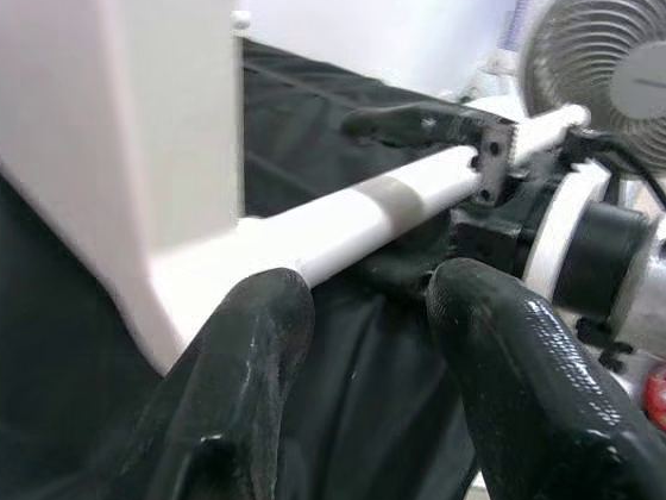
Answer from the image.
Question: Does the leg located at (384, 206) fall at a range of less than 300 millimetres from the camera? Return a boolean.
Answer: True

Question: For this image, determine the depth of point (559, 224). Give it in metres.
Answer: ~0.188 metres.

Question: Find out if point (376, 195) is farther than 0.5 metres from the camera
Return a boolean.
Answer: False

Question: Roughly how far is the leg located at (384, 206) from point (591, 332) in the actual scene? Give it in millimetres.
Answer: ~104 millimetres.

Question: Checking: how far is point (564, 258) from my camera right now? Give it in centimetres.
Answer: ~18.7 centimetres.

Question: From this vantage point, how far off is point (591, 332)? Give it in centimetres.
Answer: ~19.6 centimetres.

